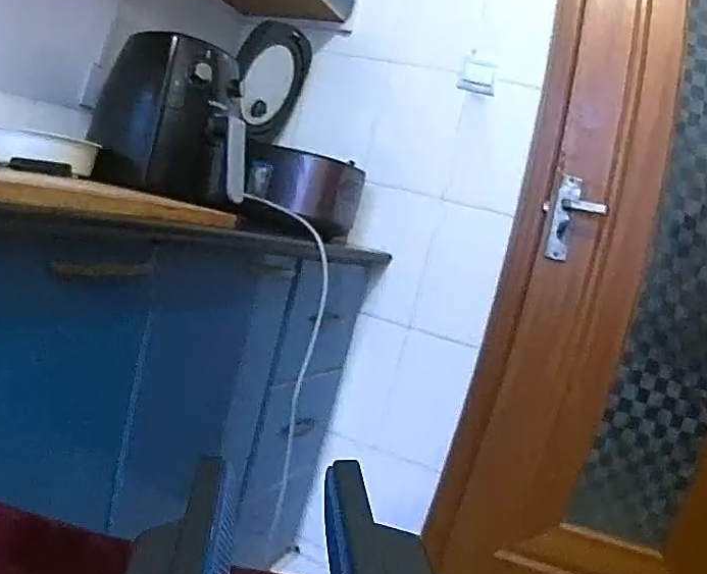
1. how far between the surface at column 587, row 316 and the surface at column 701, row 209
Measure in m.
Just about 0.35 m.
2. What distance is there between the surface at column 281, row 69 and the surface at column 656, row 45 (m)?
Looks like 0.85 m.
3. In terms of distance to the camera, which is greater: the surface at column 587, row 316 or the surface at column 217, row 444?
The surface at column 587, row 316 is more distant.
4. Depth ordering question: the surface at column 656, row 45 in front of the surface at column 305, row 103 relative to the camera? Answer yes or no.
yes
